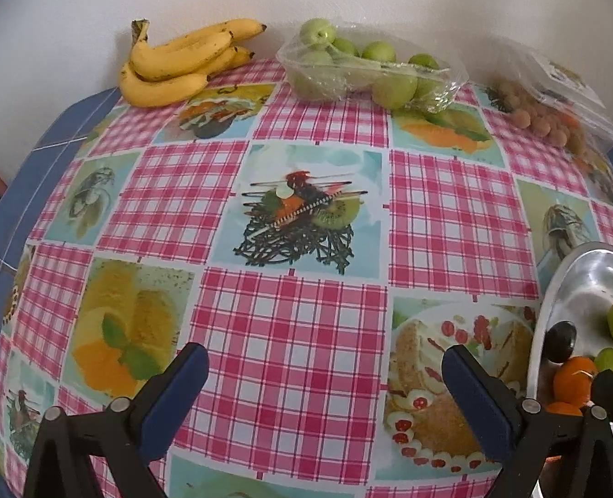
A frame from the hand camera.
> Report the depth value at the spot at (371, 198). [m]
0.206 m
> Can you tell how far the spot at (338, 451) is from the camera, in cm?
12.8 cm
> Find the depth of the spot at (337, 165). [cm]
22.3 cm
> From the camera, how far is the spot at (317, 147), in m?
0.233 m
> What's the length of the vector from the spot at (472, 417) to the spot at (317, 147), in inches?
8.8 in
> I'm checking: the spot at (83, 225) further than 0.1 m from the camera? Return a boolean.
true
